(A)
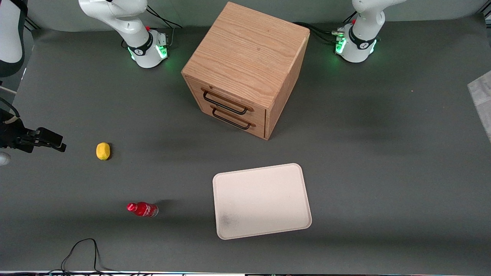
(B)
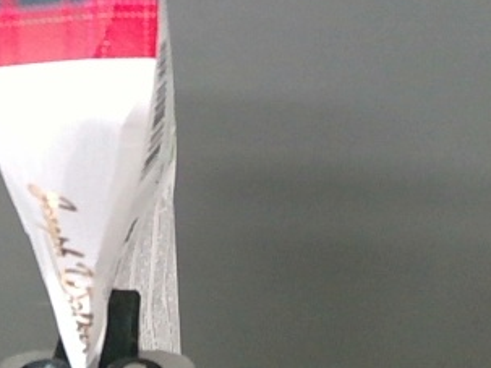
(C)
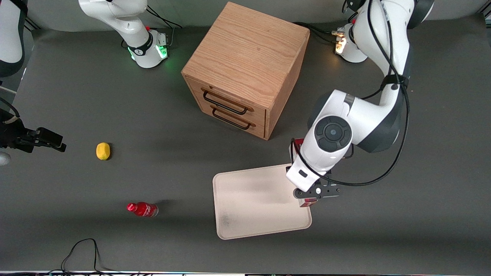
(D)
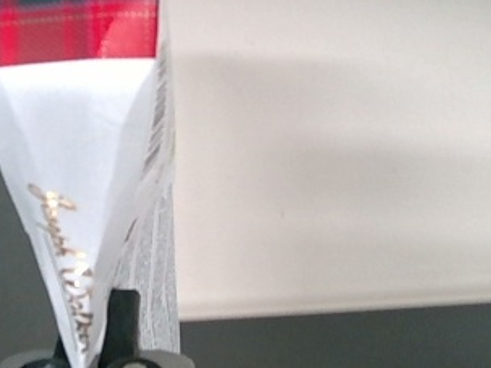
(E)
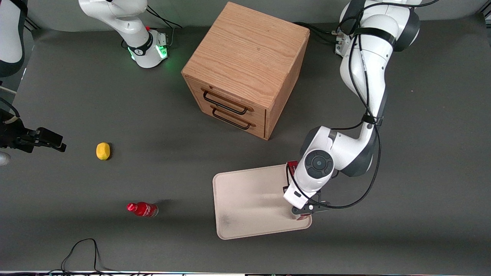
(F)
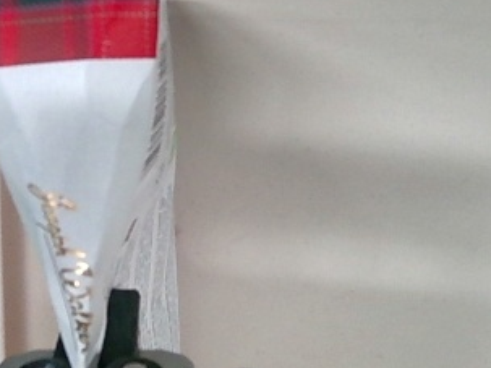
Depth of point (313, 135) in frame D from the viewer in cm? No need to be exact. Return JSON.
{"value_cm": 40}
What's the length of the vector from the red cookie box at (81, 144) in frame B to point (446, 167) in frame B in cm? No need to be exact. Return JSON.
{"value_cm": 54}
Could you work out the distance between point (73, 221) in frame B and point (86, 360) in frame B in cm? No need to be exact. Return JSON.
{"value_cm": 3}
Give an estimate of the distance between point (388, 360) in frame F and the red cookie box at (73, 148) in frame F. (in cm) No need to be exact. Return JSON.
{"value_cm": 19}
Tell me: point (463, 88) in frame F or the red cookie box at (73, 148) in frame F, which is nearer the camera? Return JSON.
{"value": "red cookie box at (73, 148) in frame F"}
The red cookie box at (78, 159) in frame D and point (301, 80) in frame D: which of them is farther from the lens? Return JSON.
{"value": "point (301, 80) in frame D"}
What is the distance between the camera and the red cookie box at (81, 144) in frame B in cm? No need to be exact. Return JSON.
{"value_cm": 12}
